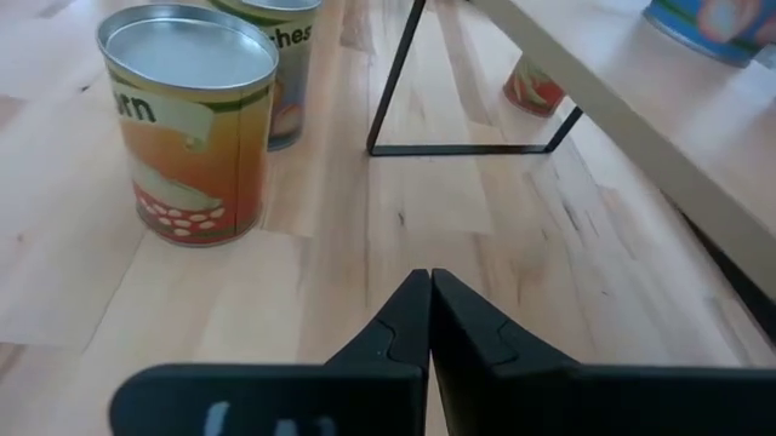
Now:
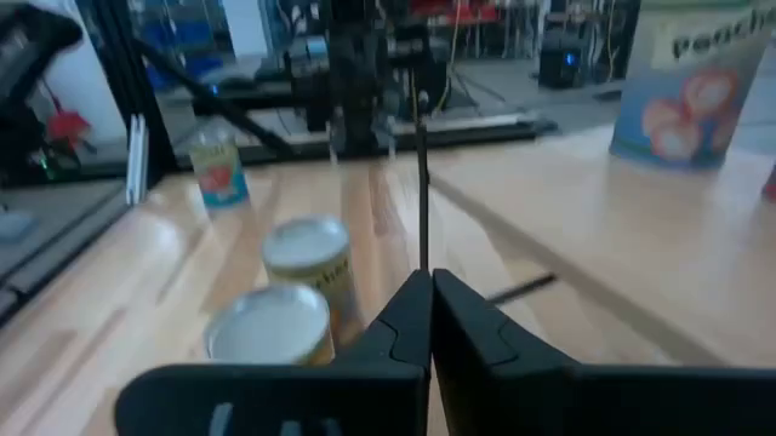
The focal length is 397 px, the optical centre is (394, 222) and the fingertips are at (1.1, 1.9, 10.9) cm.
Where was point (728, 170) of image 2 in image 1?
[751, 70]
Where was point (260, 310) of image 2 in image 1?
[186, 36]
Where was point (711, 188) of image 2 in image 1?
[734, 77]
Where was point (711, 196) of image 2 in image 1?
[732, 83]
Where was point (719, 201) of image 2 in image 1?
[738, 90]
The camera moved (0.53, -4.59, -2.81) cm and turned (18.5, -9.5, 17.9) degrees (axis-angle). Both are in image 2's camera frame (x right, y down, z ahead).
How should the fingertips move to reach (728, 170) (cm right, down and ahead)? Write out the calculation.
In image 1: (751, 70)
Lens distortion: small
With the camera's turn undone = (751, 70) rotated by (-18.5, 9.5, -17.9) degrees = (784, 77)
Disparity in y = 77 − 170 = -93 px
Pixels from centre = 77 − 222 = -145 px
Depth = (focal length × move down − pixels from centre × move ahead) / disparity = (397 × (-4.59) − (-145) × (-2.81)) / (-93) = (-1822.23 − 407.45) / (-93) = -2229.68 / (-93) = 24.0 cm
Right of the camera ≈ 20.4 cm
Down from the camera ≈ -3.2 cm
Offset = (right, down, depth) − fingertips = (20.4, -3.2, 24.0) − (1.1, 1.9, 10.9) = (19.3, -5.1, 13.1) cm
Between the fingers? no
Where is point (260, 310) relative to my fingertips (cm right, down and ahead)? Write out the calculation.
In image 1: (186, 36)
Lens distortion: small
With the camera's turn undone = (186, 36) rotated by (-18.5, 9.5, -17.9) degrees = (252, 234)
Disparity in y = 234 − 310 = -76 px
Pixels from centre = 234 − 222 = 12 px
Depth = (focal length × move down − pixels from centre × move ahead) / disparity = (397 × (-4.59) − 12 × (-2.81)) / (-76) = (-1822.23 − (-33.72)) / (-76) = -1788.51 / (-76) = 23.5 cm
Right of the camera = (x − centre x) × depth / focal length = (260 − 394) × 23.5 / 397 = -7.9 cm
Down from the camera = (y − centre y) × depth / focal length = (310 − 222) × 23.5 / 397 = 5.2 cm
Offset = (right, down, depth) − fingertips = (-7.9, 5.2, 23.5) − (1.1, 1.9, 10.9) = (-9.0, 3.3, 12.6) cm
Between the fingers? no
